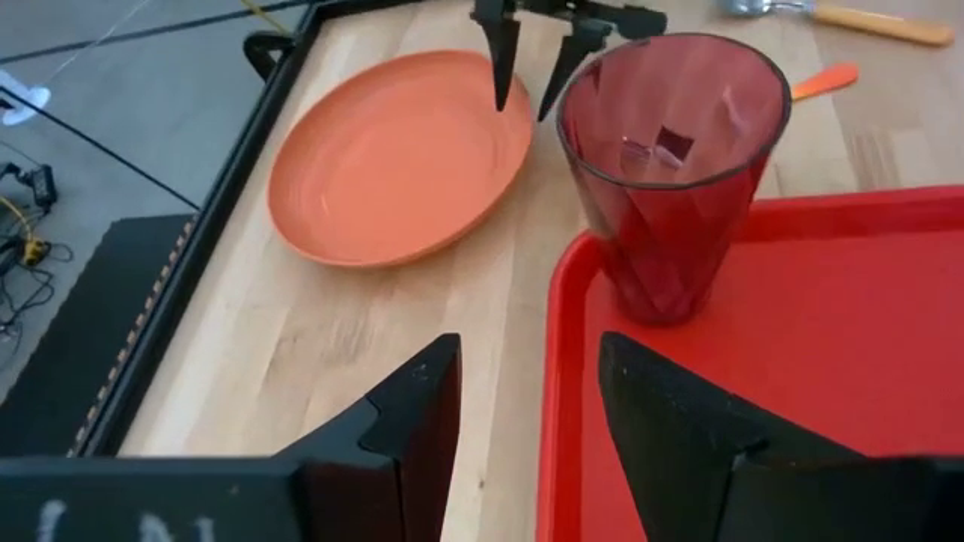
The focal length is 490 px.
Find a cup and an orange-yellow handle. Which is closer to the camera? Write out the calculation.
Cup: at (674, 113), depth ~ 23.7 cm
Orange-yellow handle: at (931, 35), depth ~ 37.1 cm
Depths: 23.7 < 37.1
Closer: cup
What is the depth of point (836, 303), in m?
0.30
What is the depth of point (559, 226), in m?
0.38
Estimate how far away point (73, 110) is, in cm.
284.6
